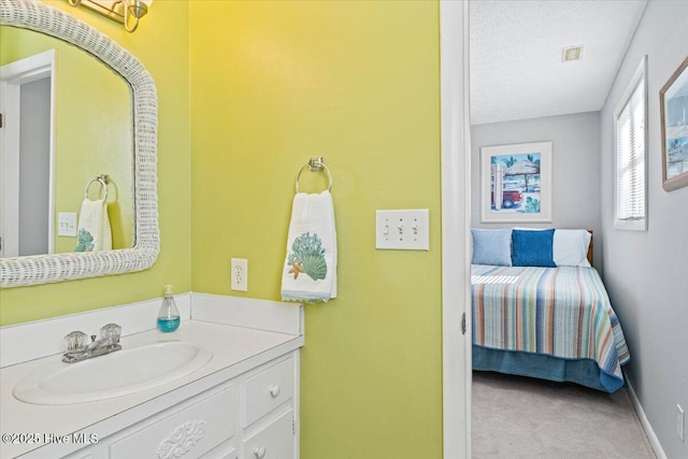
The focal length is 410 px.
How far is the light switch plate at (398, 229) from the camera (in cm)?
122.4
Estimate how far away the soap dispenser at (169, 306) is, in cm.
142.3
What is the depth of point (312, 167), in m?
1.341
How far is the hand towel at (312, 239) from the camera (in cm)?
129.0
